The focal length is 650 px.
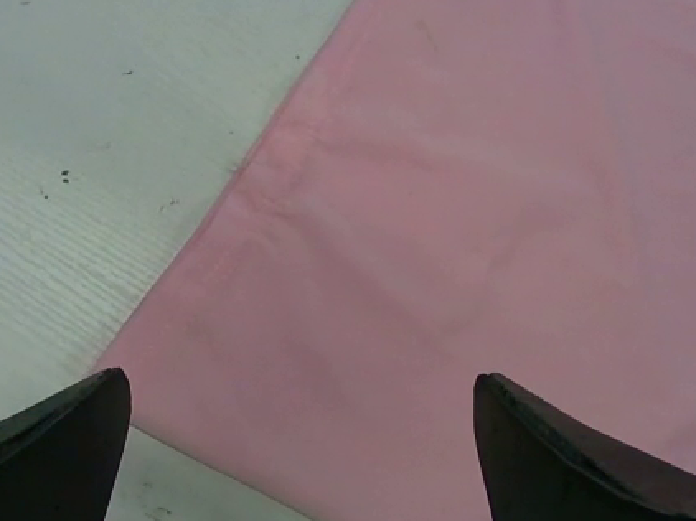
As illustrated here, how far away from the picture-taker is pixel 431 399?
292mm

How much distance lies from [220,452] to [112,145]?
0.130 m

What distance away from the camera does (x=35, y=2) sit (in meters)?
0.258

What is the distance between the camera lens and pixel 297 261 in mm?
280

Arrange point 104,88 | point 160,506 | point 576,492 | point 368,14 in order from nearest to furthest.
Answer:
point 576,492 < point 160,506 < point 104,88 < point 368,14

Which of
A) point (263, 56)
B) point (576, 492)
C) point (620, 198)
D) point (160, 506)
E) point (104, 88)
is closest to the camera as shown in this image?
point (576, 492)

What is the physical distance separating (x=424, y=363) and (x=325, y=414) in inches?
2.07

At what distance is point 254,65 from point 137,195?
3.12 inches

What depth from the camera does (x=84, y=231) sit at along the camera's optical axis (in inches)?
9.82

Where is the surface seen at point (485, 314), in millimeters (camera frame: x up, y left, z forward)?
(-26, -65, 310)

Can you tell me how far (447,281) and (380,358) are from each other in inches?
2.00

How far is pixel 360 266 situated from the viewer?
0.290 m

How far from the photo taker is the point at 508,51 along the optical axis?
34.4 centimetres

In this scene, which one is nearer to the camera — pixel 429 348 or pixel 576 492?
pixel 576 492

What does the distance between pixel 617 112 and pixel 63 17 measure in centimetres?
28.2

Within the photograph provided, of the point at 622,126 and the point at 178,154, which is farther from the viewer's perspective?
the point at 622,126

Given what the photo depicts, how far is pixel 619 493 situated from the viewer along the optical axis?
0.258 ft

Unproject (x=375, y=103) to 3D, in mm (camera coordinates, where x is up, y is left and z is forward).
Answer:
(73, -12, 309)

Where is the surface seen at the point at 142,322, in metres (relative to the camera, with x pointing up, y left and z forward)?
(-0.024, 0.081, 0.251)

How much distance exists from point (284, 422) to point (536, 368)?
130 mm

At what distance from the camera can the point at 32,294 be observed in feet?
0.780

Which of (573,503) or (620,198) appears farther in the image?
(620,198)

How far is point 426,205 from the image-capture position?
309mm
